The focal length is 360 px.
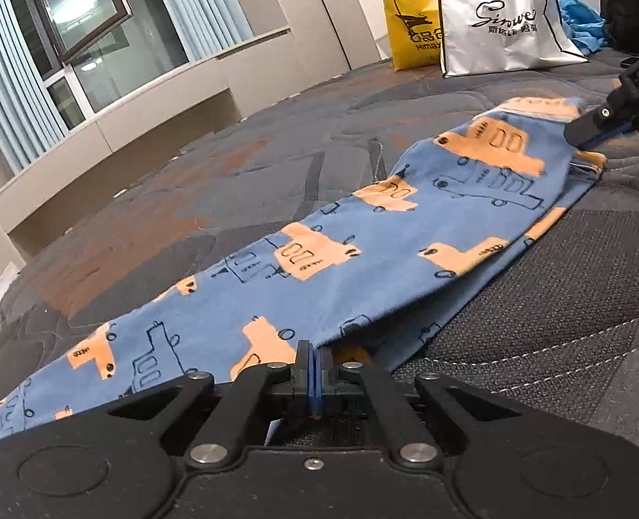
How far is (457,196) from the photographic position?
254mm

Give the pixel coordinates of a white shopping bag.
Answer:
(501,5)

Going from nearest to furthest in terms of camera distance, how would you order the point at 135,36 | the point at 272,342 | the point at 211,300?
1. the point at 272,342
2. the point at 211,300
3. the point at 135,36

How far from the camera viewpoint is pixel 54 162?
4.275 ft

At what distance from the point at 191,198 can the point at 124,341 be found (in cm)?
40.0

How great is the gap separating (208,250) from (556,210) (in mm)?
332

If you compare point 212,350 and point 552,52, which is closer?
point 212,350

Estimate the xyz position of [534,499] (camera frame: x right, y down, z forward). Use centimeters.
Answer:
(3.8, 4.2, 4.4)

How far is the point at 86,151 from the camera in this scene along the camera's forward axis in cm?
137.8

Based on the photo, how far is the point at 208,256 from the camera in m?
0.37

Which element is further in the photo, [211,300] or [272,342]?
[211,300]

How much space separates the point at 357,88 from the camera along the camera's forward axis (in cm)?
95.8

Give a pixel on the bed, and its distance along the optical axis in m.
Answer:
(574, 316), 0.142 m

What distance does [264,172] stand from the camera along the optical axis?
1.780 ft

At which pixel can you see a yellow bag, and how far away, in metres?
[411, 25], 0.781 metres

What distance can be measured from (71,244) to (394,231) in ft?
2.96

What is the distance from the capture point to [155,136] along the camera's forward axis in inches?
72.71

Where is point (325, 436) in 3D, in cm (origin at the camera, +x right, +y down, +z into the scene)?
(0.3, 7.9, 14.7)

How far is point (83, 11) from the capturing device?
5.196ft

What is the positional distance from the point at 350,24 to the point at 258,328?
2207mm

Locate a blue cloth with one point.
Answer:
(580, 22)
